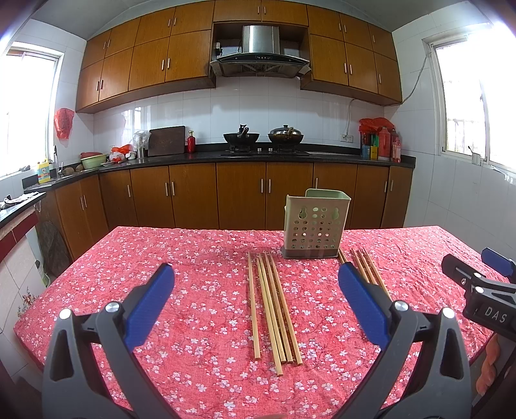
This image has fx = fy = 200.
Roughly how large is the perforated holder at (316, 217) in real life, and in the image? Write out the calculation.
True size: about 15.0 cm
Edge pixels: (314, 258), (319, 188)
Apparent size = sqrt((319 - 314)^2 + (258 - 188)^2) = 70 px
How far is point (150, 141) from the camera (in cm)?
172.3
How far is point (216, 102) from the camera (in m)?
1.73
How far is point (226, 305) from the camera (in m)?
0.28
